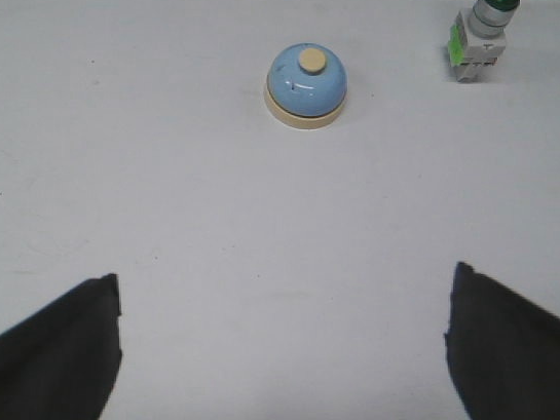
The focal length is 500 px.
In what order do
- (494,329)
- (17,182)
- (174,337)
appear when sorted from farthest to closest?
(17,182) > (174,337) > (494,329)

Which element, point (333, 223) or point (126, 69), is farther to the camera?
point (126, 69)

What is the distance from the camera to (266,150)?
371mm

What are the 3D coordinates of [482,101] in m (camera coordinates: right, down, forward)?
(0.165, -0.089, 0.409)

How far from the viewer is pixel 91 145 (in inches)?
14.03

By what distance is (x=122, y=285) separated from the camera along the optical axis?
321 millimetres

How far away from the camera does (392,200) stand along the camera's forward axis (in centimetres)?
36.6

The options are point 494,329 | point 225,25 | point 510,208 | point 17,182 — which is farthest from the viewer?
point 225,25

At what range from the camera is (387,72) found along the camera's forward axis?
0.412 m

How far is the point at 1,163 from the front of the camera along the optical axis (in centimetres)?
34.4

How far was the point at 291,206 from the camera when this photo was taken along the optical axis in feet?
1.165

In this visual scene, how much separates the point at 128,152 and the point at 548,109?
0.335 meters

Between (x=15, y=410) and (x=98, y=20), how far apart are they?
38.7cm

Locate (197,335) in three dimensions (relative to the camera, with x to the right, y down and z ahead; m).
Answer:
(-0.050, 0.077, 0.314)

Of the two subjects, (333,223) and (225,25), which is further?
(225,25)

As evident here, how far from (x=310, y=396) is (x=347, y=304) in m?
0.061

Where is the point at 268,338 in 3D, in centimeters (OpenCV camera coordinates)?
(-0.7, 8.0, 31.8)

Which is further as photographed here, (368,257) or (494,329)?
(368,257)

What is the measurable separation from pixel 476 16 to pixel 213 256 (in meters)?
0.255

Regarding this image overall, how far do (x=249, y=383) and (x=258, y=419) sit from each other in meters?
0.020

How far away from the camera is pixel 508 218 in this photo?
369mm

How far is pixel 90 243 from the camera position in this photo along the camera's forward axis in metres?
0.329

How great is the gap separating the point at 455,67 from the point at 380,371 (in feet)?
0.811
